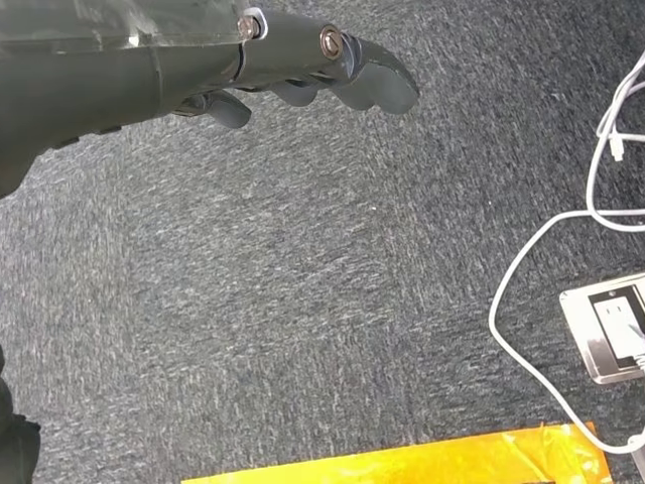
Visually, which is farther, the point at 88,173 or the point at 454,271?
the point at 88,173

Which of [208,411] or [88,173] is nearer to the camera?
[208,411]

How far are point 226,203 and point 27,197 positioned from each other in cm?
61.9

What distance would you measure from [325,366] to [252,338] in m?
0.138

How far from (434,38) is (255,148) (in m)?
0.370

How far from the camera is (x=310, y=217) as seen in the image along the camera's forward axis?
0.739 metres

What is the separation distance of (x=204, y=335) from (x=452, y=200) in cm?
47.2

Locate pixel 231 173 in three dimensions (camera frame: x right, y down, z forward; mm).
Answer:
(-176, -131, 835)

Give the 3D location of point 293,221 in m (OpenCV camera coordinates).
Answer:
(-0.050, -0.035, 0.750)

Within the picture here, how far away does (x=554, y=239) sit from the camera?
58.0cm

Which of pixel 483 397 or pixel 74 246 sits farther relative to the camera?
pixel 74 246

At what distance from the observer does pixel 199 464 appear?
0.691 meters

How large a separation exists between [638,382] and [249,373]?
525 millimetres

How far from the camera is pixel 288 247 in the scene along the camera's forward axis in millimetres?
740

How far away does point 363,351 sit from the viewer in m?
0.639

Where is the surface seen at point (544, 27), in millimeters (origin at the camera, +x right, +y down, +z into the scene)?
(339, -327, 668)

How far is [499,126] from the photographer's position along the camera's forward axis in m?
0.654

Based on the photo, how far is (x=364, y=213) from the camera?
27.66 inches

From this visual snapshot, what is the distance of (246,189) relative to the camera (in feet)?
2.658

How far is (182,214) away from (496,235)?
575 millimetres

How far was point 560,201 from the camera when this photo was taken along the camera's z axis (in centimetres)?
59.1
